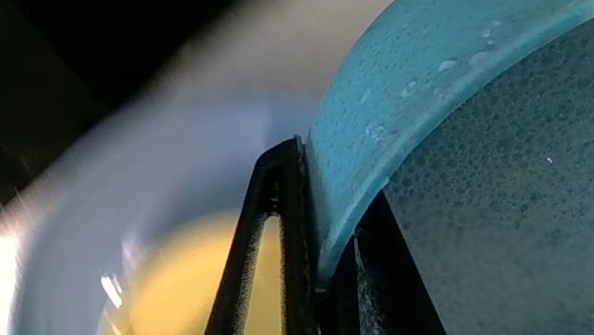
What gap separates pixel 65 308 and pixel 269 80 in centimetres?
13.7

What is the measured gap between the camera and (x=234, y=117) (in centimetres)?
28.2

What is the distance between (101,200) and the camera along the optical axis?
26.7 centimetres

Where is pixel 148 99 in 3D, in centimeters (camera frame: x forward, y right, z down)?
(28.1, -6.7, -3.0)

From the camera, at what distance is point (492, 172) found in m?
0.169

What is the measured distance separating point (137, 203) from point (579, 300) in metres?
0.177

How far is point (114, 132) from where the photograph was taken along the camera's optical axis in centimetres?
27.7

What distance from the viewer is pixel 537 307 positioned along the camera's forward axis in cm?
18.4

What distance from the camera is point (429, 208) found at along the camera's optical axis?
16.7cm

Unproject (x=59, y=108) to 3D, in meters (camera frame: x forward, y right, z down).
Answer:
(0.269, -0.104, -0.025)

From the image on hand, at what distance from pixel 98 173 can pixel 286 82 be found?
9.6 centimetres

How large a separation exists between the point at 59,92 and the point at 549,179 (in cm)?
19.7

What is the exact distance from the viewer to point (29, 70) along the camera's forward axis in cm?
26.3

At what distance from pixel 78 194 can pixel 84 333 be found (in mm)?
63

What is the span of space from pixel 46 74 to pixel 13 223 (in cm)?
6.6

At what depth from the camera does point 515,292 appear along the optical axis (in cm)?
18.2

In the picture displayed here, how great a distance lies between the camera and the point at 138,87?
0.916ft

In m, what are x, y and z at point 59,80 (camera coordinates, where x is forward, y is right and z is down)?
(0.268, -0.103, -0.037)
